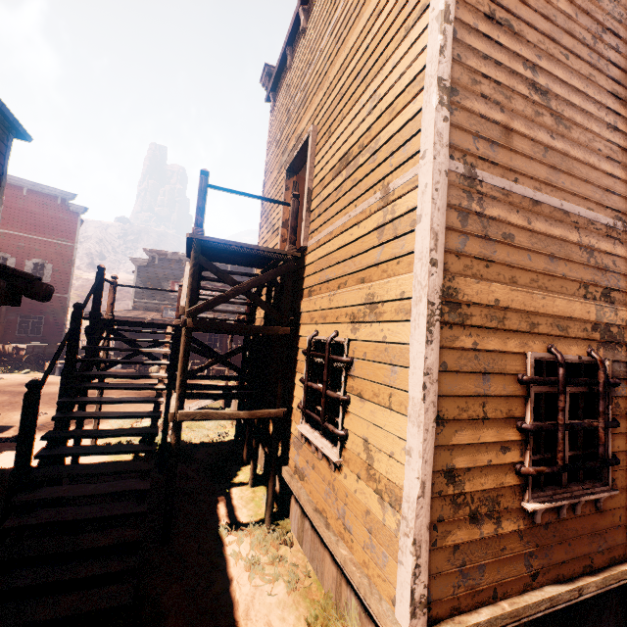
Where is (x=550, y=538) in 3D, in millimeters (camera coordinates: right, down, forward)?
(2416, 2296, 3201)

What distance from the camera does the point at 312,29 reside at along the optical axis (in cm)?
692

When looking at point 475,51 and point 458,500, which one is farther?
point 475,51

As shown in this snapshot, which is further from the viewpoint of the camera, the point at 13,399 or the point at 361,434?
the point at 13,399

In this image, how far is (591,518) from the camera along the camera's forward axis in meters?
3.48

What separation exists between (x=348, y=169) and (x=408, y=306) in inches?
99.5

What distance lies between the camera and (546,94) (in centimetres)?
350

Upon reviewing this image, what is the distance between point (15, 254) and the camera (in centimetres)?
2219

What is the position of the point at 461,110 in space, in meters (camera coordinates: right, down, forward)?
(1.42, -1.95, 3.00)

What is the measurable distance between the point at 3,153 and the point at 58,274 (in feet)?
71.6

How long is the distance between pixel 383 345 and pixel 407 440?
0.94 meters

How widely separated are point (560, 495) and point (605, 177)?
376 centimetres

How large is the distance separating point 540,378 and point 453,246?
1.59 metres

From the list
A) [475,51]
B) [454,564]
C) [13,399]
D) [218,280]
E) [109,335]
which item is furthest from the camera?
[13,399]

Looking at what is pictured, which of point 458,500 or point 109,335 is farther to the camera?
point 109,335

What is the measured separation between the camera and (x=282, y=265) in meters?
6.20

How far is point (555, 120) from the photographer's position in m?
3.54

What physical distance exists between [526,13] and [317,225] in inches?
136

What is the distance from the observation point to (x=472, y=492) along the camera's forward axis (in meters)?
2.86

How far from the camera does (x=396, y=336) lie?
10.0 feet

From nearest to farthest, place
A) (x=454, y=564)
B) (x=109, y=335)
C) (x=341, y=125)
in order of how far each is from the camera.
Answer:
1. (x=454, y=564)
2. (x=341, y=125)
3. (x=109, y=335)

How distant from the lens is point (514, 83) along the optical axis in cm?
329

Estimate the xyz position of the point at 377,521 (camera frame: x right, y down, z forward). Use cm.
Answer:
(63, 203, 306)
